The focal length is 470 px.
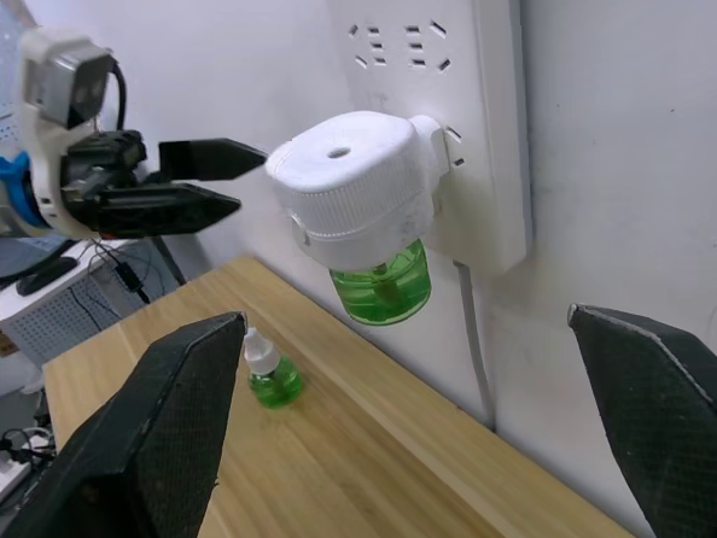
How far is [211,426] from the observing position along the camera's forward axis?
8.1 cm

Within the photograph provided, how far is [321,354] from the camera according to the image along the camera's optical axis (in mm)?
457

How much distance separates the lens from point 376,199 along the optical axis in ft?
0.560

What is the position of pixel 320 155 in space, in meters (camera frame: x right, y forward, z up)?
(-0.014, 0.177, 0.043)

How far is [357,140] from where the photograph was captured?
17.5 centimetres

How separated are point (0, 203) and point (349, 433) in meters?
0.284

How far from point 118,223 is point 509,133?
23.1 cm

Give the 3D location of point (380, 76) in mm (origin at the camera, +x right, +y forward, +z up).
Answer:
(11, 223, 91)

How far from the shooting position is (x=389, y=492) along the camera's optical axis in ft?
1.051

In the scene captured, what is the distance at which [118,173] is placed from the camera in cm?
29.0

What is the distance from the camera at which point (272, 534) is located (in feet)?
1.046

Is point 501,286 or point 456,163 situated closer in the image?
point 456,163

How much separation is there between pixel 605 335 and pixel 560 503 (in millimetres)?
247

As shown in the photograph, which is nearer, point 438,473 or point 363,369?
point 438,473

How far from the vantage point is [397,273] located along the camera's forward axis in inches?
7.83

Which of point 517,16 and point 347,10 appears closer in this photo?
point 517,16

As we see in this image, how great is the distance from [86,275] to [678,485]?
1.015 meters

